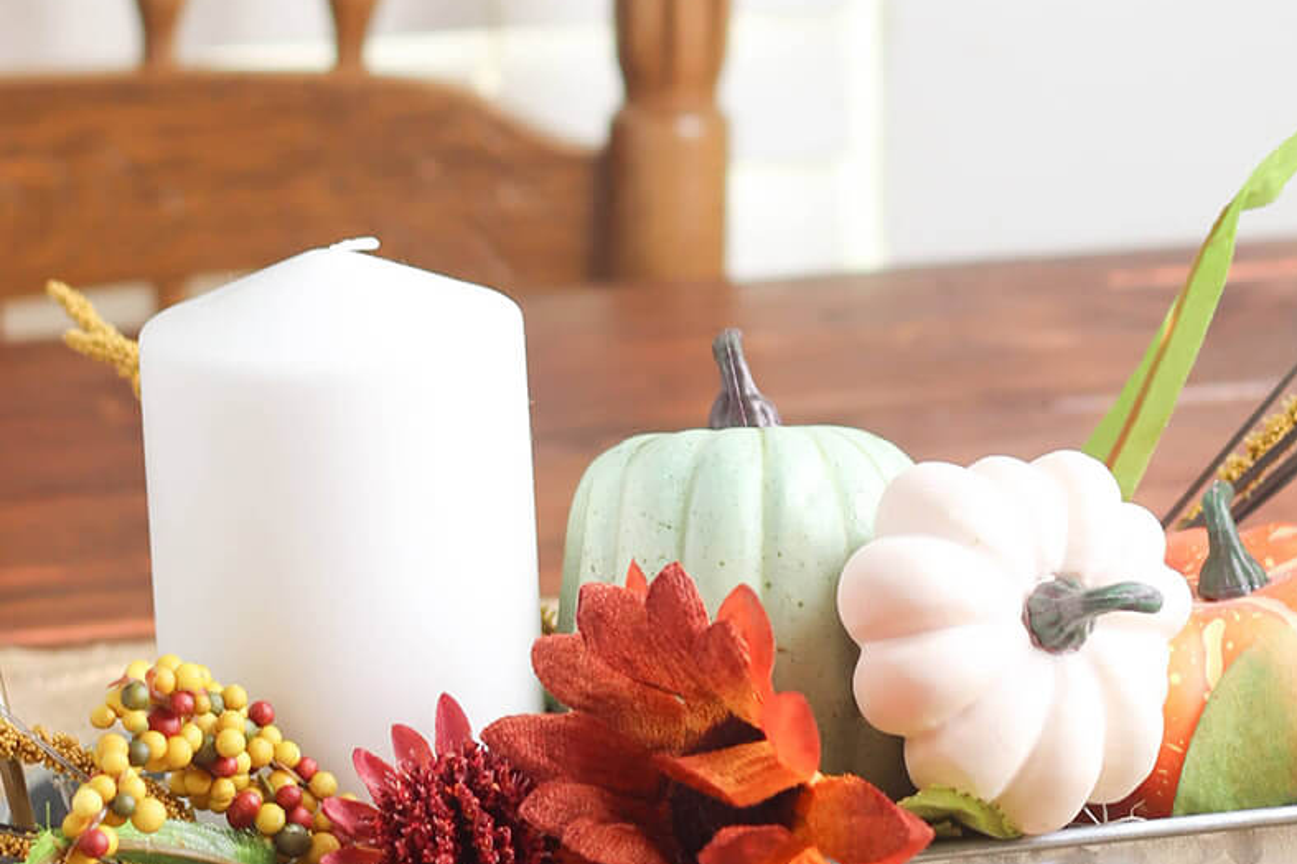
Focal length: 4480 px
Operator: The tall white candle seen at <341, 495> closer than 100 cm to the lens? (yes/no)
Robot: yes
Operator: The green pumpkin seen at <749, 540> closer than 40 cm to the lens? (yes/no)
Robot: no
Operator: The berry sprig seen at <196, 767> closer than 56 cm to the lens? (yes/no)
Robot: no
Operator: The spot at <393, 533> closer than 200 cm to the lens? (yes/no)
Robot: yes
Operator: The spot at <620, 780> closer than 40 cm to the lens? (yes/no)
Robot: no
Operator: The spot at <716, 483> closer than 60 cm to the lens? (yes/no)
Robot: no
